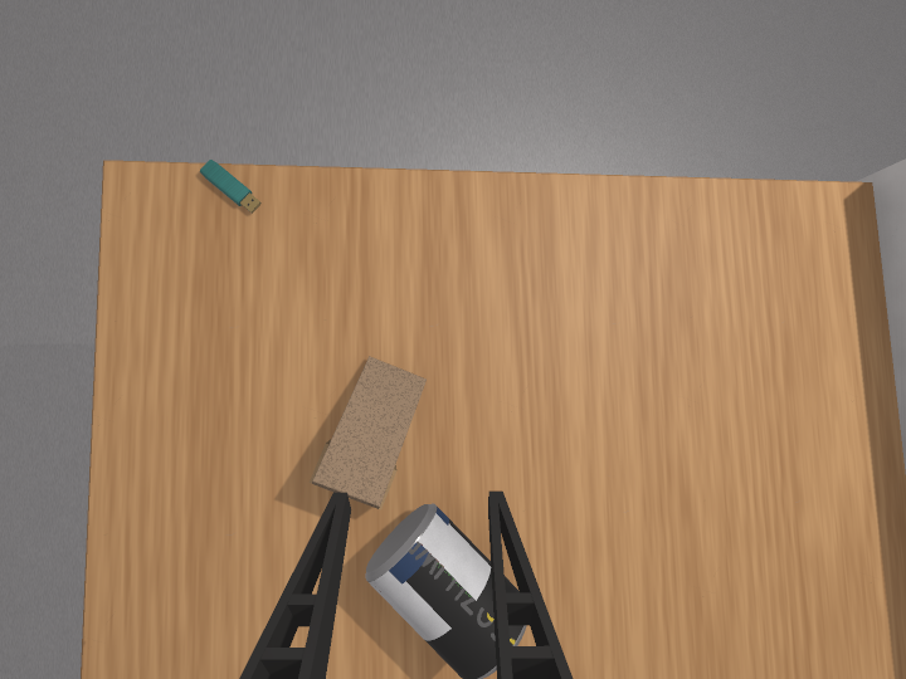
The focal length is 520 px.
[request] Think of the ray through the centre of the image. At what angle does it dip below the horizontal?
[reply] 80 degrees
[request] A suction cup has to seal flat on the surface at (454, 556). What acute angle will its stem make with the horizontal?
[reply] 50 degrees
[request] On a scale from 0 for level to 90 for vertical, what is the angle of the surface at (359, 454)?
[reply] 25 degrees
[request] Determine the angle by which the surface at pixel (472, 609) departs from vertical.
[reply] 77 degrees
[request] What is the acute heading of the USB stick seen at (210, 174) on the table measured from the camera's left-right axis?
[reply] 39 degrees
